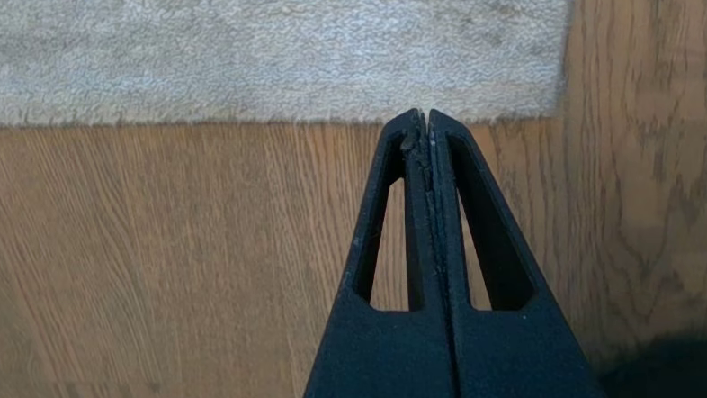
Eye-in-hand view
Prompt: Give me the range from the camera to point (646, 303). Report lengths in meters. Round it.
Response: 0.53 m

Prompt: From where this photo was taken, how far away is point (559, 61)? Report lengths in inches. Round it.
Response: 17 in

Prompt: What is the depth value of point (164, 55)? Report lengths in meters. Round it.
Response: 0.44 m

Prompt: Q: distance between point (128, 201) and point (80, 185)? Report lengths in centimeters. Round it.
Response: 4 cm

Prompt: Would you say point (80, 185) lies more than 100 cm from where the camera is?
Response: No

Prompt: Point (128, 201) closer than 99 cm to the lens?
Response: Yes

